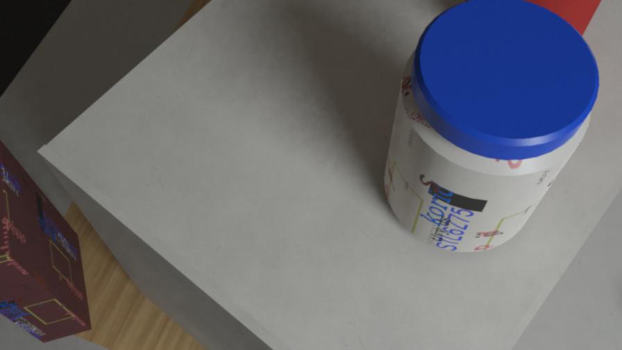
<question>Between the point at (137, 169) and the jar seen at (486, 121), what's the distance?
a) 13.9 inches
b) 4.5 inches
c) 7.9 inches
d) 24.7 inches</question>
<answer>c</answer>
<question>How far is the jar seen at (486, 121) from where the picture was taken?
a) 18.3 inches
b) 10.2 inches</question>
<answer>b</answer>
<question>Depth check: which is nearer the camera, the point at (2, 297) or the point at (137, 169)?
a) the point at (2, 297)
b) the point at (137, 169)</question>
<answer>b</answer>
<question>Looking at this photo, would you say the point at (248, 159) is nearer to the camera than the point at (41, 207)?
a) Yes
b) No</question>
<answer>a</answer>
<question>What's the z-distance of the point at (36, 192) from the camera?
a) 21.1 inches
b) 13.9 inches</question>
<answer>a</answer>
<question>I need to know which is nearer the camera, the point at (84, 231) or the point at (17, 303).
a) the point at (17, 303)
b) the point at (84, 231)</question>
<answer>a</answer>
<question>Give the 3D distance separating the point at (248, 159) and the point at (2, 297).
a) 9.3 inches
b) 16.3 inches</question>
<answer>a</answer>
